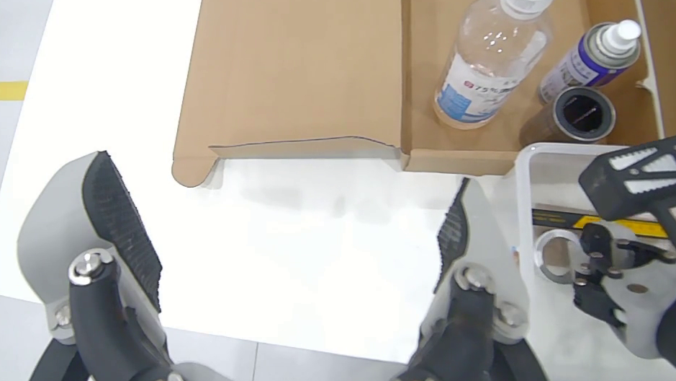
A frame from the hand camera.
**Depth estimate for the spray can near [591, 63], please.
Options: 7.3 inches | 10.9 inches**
10.9 inches

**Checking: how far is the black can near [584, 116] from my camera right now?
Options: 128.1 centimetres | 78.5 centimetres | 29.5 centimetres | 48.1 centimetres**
29.5 centimetres

